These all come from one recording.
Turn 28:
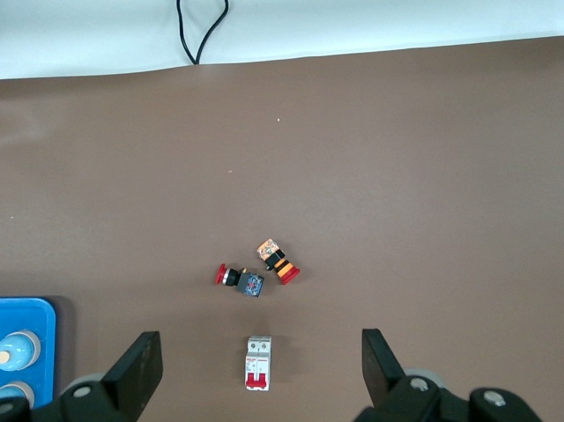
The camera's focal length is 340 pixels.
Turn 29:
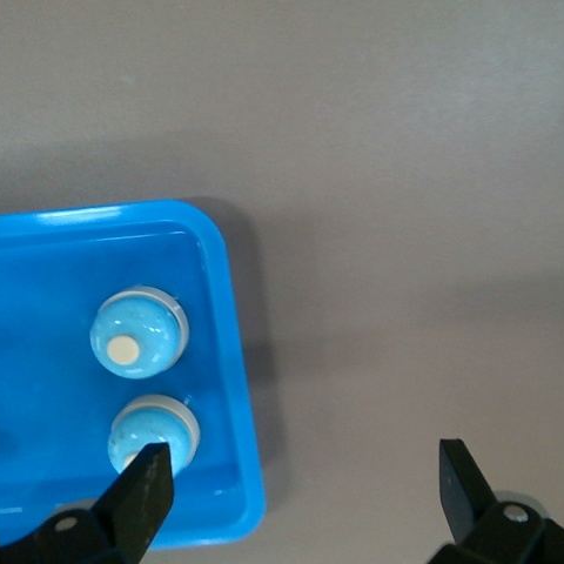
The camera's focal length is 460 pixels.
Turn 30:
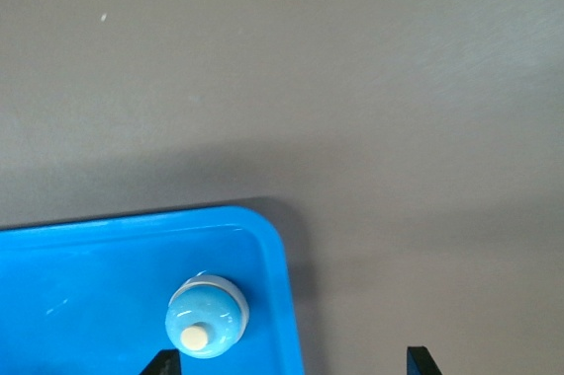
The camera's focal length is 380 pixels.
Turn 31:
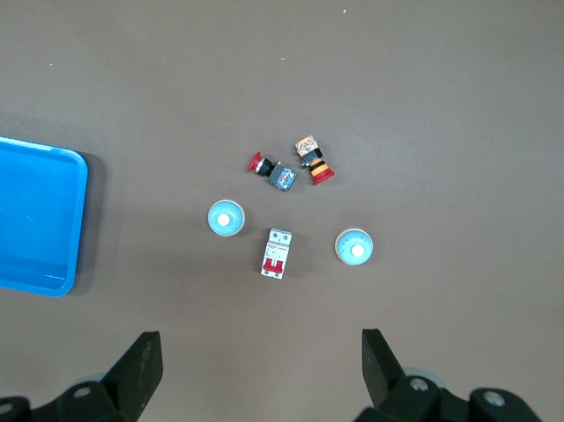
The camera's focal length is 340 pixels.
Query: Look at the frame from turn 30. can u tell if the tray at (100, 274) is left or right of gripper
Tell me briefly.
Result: Hmm, left.
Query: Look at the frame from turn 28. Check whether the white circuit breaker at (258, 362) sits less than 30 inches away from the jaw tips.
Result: Yep.
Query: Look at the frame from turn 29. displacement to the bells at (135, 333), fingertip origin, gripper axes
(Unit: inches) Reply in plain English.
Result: 4.7 inches to the left, 0.4 inches up and 5.4 inches forward to reach the bells at (135, 333).
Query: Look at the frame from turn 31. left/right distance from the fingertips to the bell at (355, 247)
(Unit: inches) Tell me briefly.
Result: Best guess: 5.1 inches to the right.
